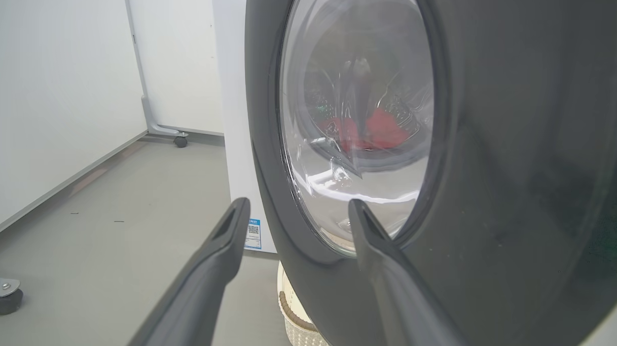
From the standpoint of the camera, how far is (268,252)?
648mm

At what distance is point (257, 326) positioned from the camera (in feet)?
1.64

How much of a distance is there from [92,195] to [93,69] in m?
0.45

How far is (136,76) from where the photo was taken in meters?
1.06

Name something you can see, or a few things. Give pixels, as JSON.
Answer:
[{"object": "blue label", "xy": [254, 232]}]

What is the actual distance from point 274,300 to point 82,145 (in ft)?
2.77

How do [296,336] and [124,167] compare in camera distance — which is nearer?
[296,336]

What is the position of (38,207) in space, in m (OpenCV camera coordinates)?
(-0.877, 0.111, 0.740)

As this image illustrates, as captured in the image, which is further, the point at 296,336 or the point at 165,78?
the point at 165,78

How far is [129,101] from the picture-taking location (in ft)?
3.39

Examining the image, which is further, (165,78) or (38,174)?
(165,78)

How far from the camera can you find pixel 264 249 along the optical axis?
2.088 feet

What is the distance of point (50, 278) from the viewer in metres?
0.53

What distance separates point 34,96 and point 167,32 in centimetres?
53.2

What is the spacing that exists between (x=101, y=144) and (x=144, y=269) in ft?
1.96

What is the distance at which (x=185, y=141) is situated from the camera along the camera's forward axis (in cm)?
121.0

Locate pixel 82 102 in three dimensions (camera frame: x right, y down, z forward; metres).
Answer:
(-0.762, -0.238, 0.793)

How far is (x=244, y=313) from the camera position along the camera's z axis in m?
0.52
